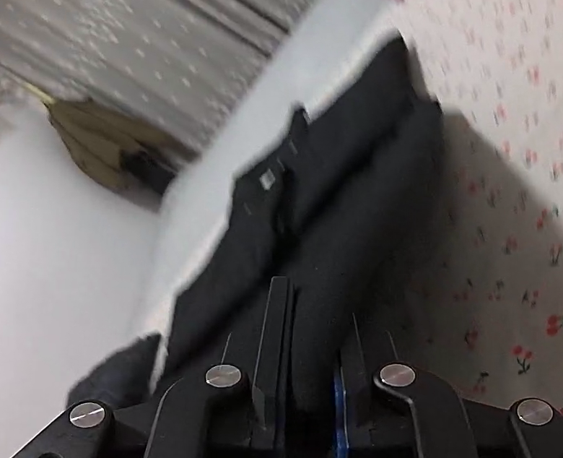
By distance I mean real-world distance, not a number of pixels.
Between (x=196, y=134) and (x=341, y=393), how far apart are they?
2940 millimetres

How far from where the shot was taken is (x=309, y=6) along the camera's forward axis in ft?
8.180

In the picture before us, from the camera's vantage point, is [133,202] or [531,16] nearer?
[531,16]

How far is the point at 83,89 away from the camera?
2.693 metres

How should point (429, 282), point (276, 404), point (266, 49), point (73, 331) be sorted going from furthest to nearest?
point (266, 49) > point (73, 331) > point (429, 282) > point (276, 404)

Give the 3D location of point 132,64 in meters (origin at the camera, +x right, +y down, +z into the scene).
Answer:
(-0.989, -1.040, 2.619)

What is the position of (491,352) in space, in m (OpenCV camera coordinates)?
(0.127, 0.080, 0.243)

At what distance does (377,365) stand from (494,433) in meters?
0.027

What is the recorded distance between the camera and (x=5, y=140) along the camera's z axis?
2.333 m

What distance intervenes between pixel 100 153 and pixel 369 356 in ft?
8.752

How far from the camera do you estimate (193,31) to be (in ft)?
8.284

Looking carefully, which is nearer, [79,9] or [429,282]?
[429,282]

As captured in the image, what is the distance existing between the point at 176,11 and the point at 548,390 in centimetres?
278.8

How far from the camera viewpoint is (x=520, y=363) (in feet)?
0.723

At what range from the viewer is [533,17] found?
34.2 centimetres

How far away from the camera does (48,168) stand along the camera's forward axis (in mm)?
2438

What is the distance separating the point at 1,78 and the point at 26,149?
0.738m

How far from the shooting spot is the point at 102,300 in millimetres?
2099

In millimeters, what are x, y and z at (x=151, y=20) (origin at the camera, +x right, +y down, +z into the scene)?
(-844, -1284, 2474)

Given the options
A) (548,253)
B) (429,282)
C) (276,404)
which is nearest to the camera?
(276,404)

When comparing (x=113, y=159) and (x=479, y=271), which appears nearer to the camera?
(x=479, y=271)

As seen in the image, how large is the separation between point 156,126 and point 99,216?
0.762m

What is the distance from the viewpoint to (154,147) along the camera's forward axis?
2735 millimetres
